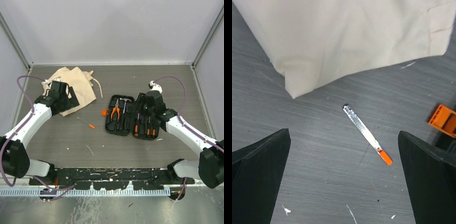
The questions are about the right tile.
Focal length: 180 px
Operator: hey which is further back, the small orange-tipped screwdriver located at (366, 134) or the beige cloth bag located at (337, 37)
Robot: the small orange-tipped screwdriver
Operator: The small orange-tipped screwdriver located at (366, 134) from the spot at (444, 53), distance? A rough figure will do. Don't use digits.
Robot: seventeen centimetres
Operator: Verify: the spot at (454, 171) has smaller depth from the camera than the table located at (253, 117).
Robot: yep
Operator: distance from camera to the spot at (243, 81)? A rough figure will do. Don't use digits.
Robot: twenty-three centimetres
